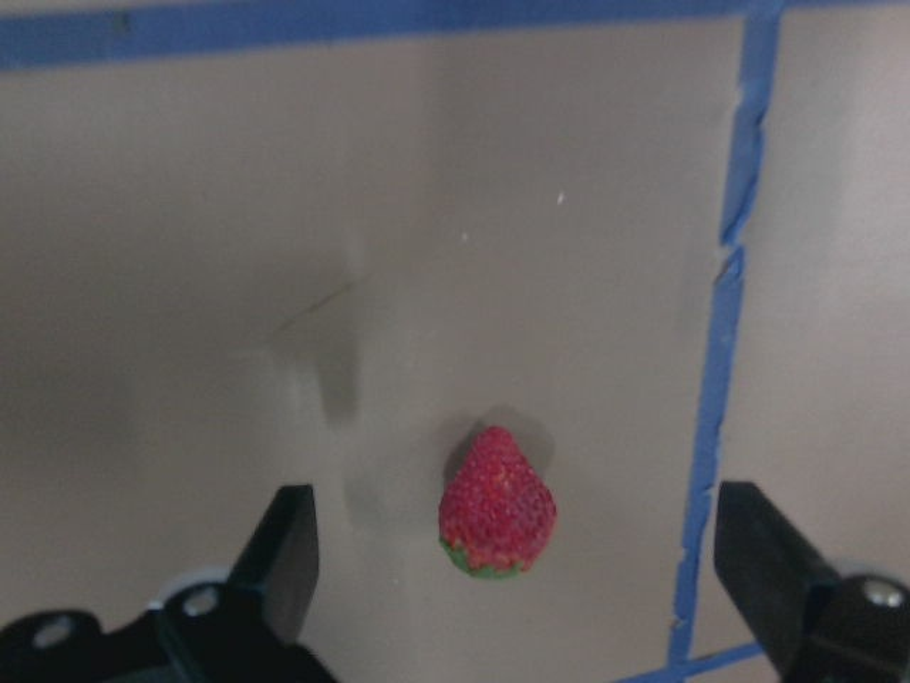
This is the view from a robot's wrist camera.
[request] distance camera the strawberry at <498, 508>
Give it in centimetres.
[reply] Approximately 16.7 cm.
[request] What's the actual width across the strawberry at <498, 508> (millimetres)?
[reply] Approximately 29 mm.
